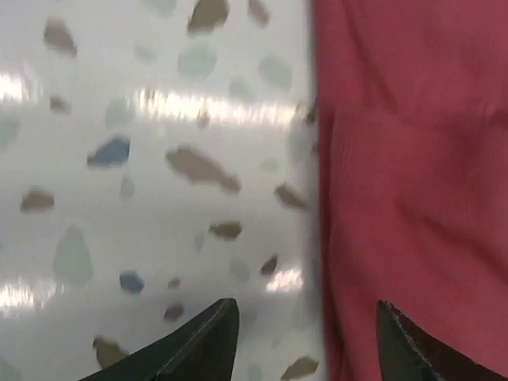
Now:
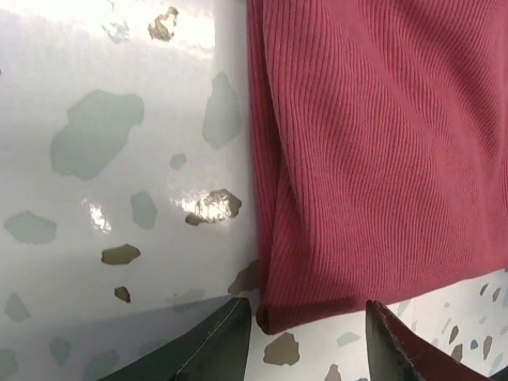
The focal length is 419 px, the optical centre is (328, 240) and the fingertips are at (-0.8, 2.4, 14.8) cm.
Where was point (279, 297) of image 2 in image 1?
out of view
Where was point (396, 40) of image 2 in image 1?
[428, 247]
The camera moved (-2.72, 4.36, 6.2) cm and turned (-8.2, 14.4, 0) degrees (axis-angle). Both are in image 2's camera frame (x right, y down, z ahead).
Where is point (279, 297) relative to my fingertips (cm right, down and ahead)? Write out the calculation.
Match in image 1: out of view, so can't triangulate
Estimated depth ≈ 14.2 cm
Right of the camera = (x - centre x) × depth / focal length = (279 - 328) × 14.2 / 419 = -1.7 cm
Down from the camera = (y - centre y) × depth / focal length = (297 - 240) × 14.2 / 419 = 1.9 cm
From the fingertips = (right, down, depth) - fingertips = (-1.7, 1.9, 14.2) - (-0.8, 2.4, 14.8) = (-0.9, -0.5, -0.6) cm
Between the fingers? yes
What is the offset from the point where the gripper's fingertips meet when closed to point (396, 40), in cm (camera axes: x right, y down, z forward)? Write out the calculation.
Match in image 1: (428, 247)
Lens distortion: small
Without the rotation = (428, 247) rotated by (8.2, -14.4, 0) degrees = (321, 187)
Disparity in y = 187 - 40 = 147 px
Pixels from centre = 187 - 240 = -53 px
Depth = (focal length × move down - pixels from centre × move ahead) / disparity = (419 × 4.36 - (-53) × 6.2) / 147 = (1826.84 - (-328.6)) / 147 = 2155.44 / 147 = 14.7 cm
Right of the camera = (x - centre x) × depth / focal length = (396 - 328) × 14.7 / 419 = 2.4 cm
Down from the camera = (y - centre y) × depth / focal length = (40 - 240) × 14.7 / 419 = -7.0 cm
From the fingertips = (right, down, depth) - fingertips = (2.4, -7.0, 14.7) - (-0.8, 2.4, 14.8) = (3.2, -9.4, -0.1) cm
Between the fingers? no
